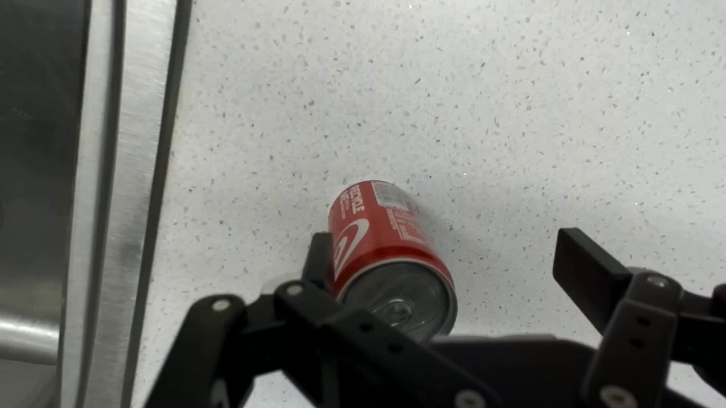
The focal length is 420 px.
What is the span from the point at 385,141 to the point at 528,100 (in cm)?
9.3

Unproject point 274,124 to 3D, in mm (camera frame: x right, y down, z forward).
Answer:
(-54, -47, 246)

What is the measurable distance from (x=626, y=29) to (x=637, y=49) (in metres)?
0.015

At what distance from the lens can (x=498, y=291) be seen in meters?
0.309

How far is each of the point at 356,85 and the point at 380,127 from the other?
2.9 cm

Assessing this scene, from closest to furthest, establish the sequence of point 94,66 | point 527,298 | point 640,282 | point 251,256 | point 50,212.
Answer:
point 640,282 → point 94,66 → point 251,256 → point 527,298 → point 50,212

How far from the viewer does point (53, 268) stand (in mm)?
386

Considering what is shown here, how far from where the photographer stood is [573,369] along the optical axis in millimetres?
89

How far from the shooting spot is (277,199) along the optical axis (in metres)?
0.263

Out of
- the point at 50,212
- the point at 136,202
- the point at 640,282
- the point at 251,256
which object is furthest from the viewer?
the point at 50,212

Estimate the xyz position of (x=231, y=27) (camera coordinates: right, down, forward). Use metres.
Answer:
(-0.072, -0.095, 0.224)

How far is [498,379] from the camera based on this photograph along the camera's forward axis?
8.6 centimetres

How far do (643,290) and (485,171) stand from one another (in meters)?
0.165

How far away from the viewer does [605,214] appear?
295 mm

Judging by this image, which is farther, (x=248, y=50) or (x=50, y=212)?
(x=50, y=212)

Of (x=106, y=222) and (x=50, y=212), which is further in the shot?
(x=50, y=212)

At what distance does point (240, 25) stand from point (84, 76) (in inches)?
3.35

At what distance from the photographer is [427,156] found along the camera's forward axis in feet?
0.869

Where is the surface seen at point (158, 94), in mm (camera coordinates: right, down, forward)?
(-109, -58, 220)

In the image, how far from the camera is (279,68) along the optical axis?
0.770 feet

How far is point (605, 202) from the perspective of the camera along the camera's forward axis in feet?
0.956

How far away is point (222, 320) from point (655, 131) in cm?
29.7

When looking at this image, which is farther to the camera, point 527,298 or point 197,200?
point 527,298
